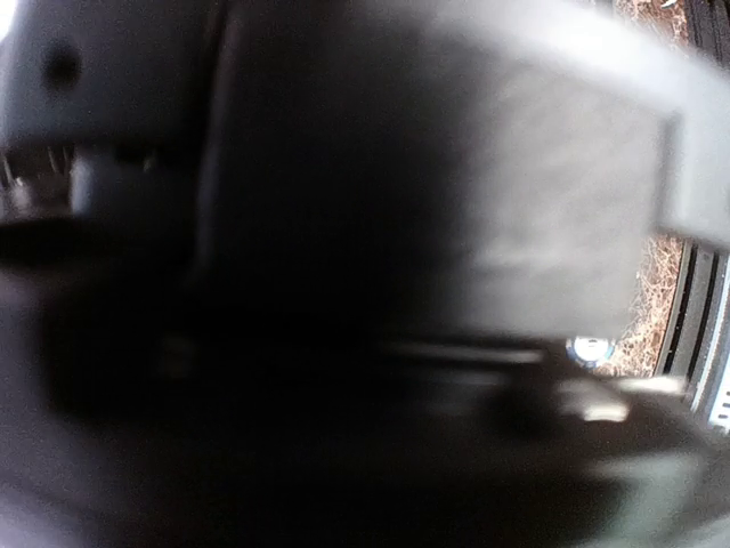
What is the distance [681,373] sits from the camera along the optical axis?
0.238m

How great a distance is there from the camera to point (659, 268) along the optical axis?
0.791 feet

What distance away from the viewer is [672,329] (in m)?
0.239

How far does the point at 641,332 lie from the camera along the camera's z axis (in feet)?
0.799

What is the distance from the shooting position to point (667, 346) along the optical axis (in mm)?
240

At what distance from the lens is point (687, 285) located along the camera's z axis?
23.7 centimetres
